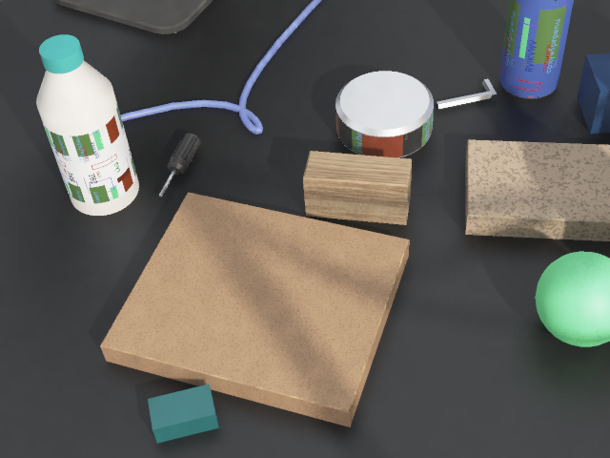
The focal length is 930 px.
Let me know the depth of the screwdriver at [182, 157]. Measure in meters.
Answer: 0.796
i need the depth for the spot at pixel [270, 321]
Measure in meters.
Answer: 0.671
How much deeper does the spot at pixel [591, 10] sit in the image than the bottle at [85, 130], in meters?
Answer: 0.216
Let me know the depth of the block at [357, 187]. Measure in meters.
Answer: 0.727
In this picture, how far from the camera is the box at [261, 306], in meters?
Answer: 0.680
